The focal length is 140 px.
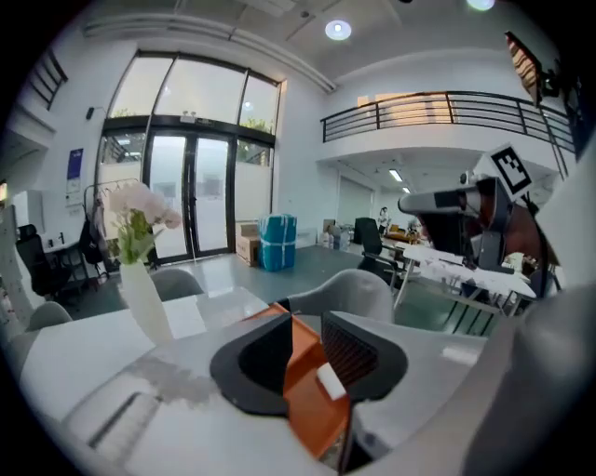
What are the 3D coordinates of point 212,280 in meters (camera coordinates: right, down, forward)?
(-1.276, 0.555, 1.784)

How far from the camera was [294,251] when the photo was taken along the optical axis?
243.0 centimetres

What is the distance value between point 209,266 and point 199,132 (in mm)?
2462

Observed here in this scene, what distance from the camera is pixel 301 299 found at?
0.652 metres

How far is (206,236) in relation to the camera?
2.468 m

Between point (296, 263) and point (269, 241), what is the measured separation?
796 millimetres

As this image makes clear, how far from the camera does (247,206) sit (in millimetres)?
2872

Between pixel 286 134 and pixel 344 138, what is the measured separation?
1.335 metres

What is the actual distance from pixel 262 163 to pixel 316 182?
58.70 inches

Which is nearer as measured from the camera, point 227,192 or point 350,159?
point 227,192

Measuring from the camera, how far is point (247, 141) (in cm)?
247.6

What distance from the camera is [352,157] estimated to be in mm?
3024

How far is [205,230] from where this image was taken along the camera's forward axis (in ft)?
7.961

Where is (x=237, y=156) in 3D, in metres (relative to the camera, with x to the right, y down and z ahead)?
(-1.296, -1.728, 2.455)

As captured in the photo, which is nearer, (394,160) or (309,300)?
(309,300)

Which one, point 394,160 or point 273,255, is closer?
point 273,255

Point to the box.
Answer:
[304,363]

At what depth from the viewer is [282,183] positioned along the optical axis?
299.4 cm
